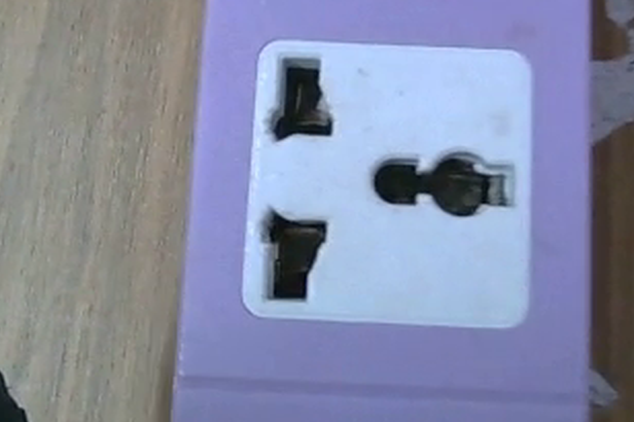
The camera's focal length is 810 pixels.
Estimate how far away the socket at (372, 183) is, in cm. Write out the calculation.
Physical size ≈ 3.4 cm
Edge pixels: (250, 178), (530, 190)
Size in the image = √((530 - 250)² + (190 - 178)²) = 280 px
Depth = focal length · physical size / size in the image = 810 · 3.4 / 280 = 9.8 cm
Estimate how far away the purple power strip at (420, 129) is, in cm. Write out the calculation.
Physical size ≈ 4.8 cm
Edge pixels: (197, 128), (588, 131)
Size in the image = √((588 - 197)² + (131 - 128)²) = 391 px
Depth = focal length · physical size / size in the image = 810 · 4.8 / 391 = 9.9 cm
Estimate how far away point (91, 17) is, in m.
0.132
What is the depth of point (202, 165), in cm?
9.7
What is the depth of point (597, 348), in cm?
12.4
